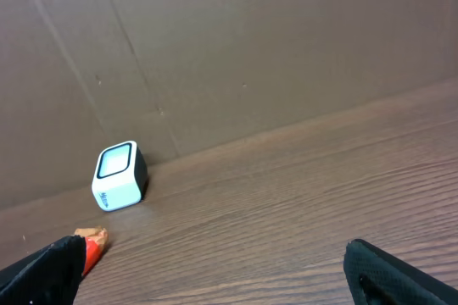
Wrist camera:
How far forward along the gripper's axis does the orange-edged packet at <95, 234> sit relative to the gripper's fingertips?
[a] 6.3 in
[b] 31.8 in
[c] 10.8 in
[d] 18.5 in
[c] 10.8 in

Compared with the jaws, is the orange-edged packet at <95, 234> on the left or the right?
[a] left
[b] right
[a] left

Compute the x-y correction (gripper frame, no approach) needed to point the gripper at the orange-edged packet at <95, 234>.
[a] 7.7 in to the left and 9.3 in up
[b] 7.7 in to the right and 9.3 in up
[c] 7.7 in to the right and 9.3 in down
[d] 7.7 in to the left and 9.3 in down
[d] 7.7 in to the left and 9.3 in down

